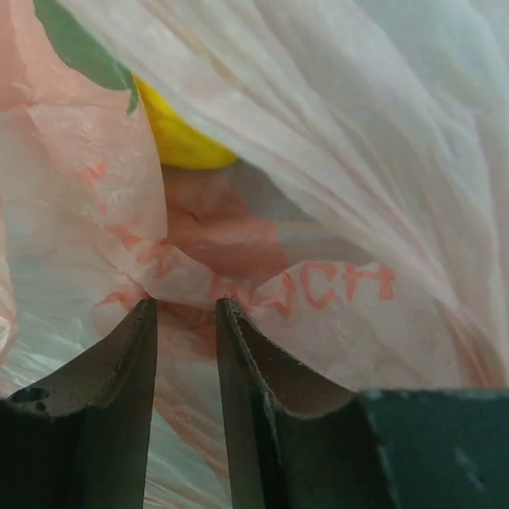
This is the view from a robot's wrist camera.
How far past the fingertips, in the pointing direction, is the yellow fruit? 1.4 inches
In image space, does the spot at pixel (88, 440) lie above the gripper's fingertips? no
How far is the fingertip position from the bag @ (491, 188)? 4.0 inches
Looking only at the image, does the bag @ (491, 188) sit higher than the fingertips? yes
